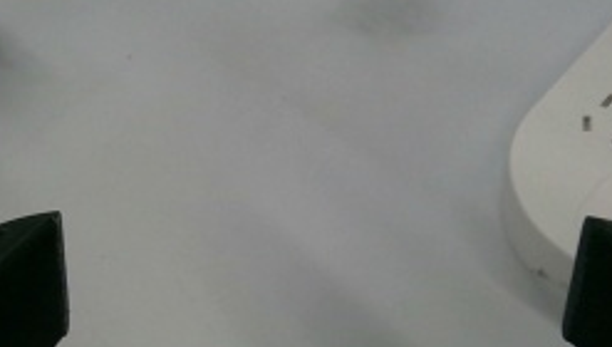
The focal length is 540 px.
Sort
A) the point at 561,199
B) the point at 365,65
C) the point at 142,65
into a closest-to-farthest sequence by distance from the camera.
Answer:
the point at 561,199 → the point at 365,65 → the point at 142,65

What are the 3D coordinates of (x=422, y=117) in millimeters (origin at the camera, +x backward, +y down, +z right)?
(-269, -27, 56)

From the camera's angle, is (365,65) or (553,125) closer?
(553,125)

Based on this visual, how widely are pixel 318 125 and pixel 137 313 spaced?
0.128m

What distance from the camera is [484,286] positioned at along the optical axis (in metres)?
0.214

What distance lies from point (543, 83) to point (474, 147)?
0.163ft

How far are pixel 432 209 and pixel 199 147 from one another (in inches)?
4.94

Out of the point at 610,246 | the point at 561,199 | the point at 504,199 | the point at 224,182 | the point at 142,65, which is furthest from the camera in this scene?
the point at 142,65

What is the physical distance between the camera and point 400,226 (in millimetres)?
236

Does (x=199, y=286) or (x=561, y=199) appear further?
(x=199, y=286)

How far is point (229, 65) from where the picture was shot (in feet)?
1.054

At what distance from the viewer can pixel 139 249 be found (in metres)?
0.256

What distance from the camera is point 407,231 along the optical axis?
0.235m

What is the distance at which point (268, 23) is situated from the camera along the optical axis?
1.103ft

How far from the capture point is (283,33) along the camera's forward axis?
328 millimetres

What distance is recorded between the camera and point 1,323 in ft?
0.228

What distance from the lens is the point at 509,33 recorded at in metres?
0.291

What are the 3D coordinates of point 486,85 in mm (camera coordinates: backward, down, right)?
(-273, -43, 88)

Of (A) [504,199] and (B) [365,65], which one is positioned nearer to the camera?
(A) [504,199]

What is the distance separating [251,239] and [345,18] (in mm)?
152

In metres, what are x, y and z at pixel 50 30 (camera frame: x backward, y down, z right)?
(-0.384, -0.105, -0.188)

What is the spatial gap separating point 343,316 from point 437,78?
0.441 ft
